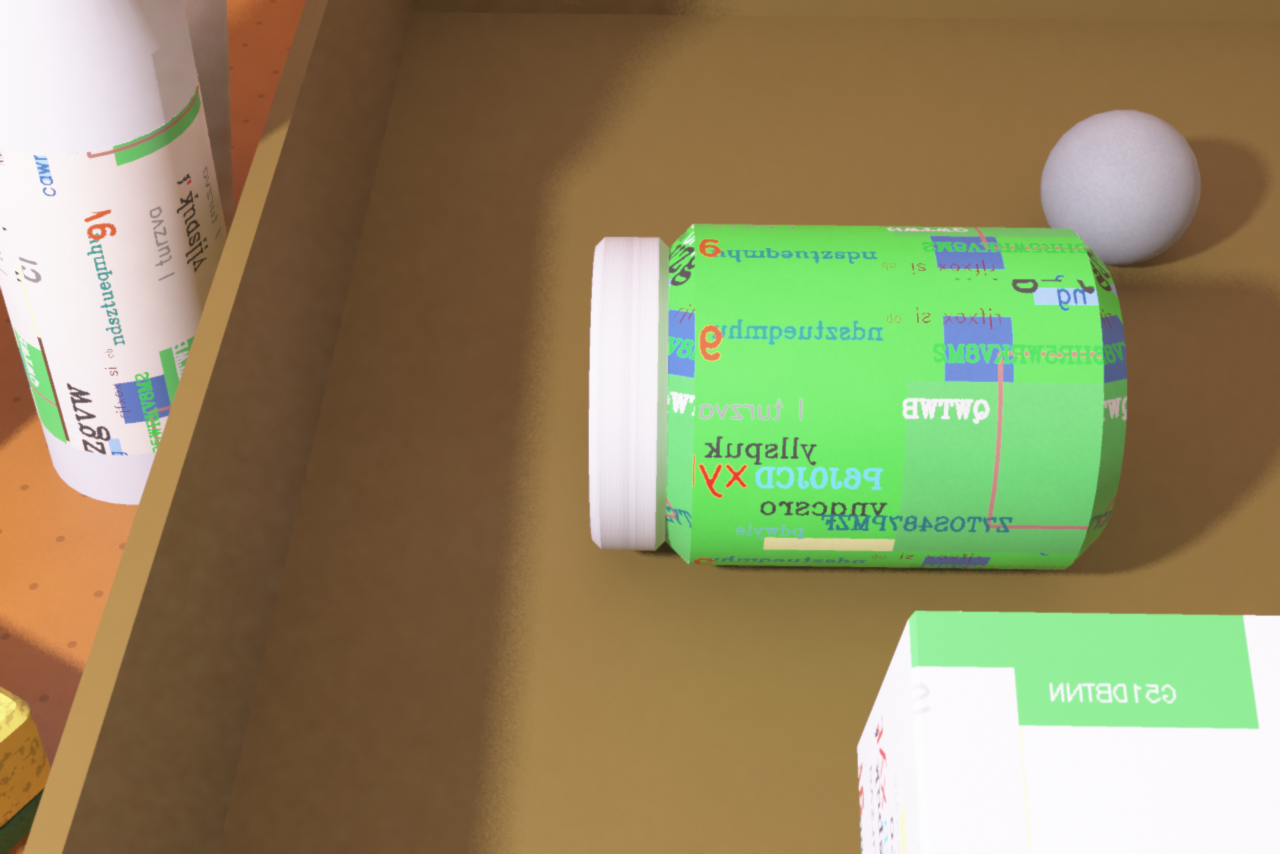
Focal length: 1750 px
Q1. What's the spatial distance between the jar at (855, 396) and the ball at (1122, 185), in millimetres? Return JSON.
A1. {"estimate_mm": 141}

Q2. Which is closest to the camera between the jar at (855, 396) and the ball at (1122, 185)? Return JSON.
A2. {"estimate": "jar"}

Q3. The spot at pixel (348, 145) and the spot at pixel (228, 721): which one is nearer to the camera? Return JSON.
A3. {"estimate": "spot at pixel (228, 721)"}

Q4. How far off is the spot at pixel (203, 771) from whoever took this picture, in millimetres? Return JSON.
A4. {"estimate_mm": 311}

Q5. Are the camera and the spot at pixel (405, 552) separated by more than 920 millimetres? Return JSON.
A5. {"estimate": false}

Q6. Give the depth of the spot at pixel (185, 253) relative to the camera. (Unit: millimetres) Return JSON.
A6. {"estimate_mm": 363}

